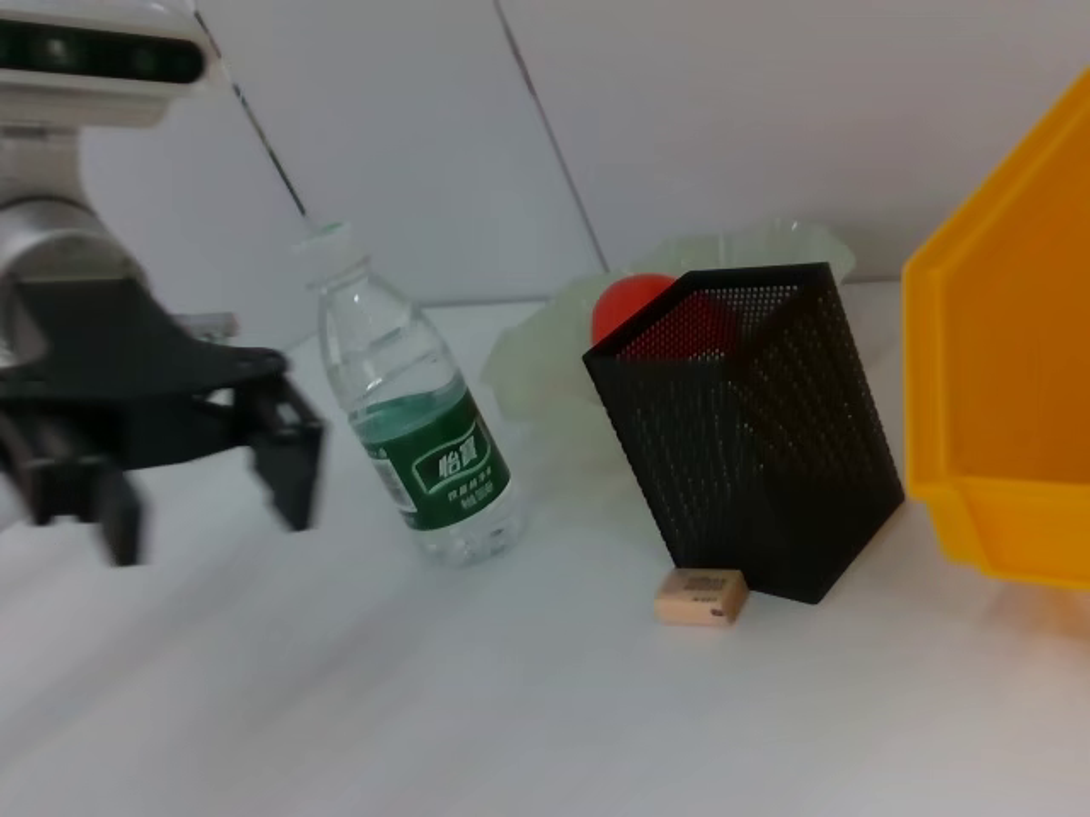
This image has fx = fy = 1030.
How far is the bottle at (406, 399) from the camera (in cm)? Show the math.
True span ≈ 17.5 cm
Endpoints: (320, 234), (488, 555)
Span in pixels = √((488 - 320)² + (555 - 234)²) = 362 px
Distance from the camera = focal length · true span / span in pixels = 1030 · 17.5 / 362 = 49.8 cm
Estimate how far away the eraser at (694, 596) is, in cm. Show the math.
True span ≈ 3.5 cm
Endpoints: (656, 595), (745, 599)
Span in pixels = √((745 - 656)² + (599 - 595)²) = 89 px
Distance from the camera = focal length · true span / span in pixels = 1030 · 3.5 / 89 = 40.5 cm
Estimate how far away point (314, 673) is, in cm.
49.1
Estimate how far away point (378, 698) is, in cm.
45.1
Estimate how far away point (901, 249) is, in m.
0.606
